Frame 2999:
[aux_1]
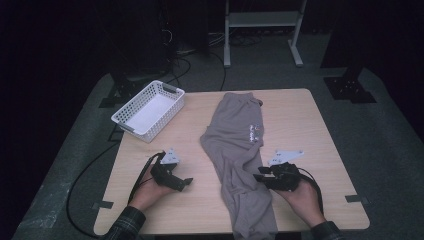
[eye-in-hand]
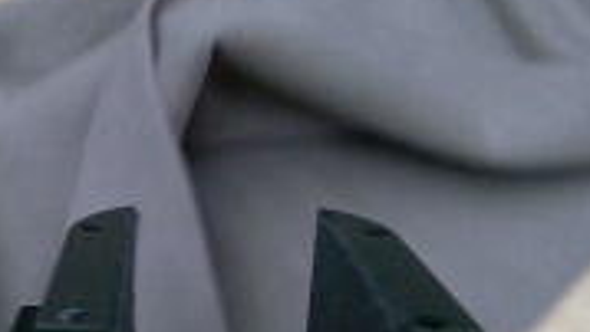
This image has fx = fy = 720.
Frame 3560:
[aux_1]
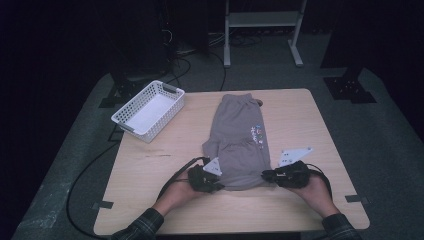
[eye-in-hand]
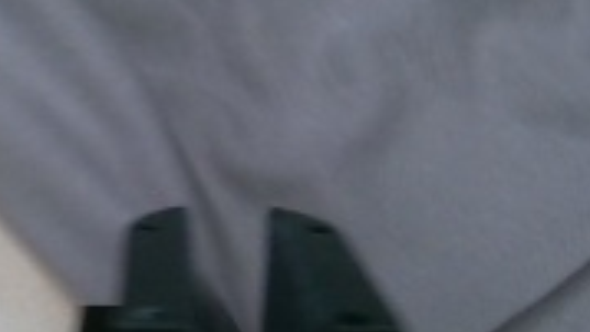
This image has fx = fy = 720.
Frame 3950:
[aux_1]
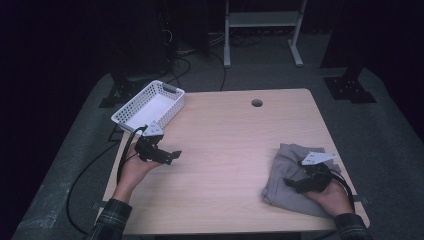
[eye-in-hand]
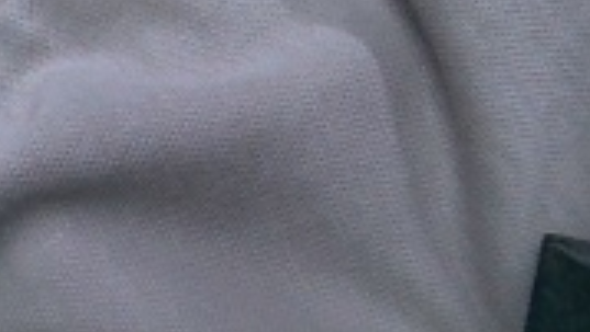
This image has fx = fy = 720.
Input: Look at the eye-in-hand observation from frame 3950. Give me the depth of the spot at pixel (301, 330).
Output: about 97 millimetres
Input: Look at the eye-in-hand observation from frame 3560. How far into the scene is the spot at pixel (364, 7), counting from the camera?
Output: about 207 millimetres
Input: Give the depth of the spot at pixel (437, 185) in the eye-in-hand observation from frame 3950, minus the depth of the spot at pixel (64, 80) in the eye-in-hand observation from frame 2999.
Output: -80 millimetres
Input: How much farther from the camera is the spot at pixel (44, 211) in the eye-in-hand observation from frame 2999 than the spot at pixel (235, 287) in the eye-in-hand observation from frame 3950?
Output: 71 millimetres
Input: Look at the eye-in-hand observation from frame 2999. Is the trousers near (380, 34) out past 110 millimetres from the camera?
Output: yes
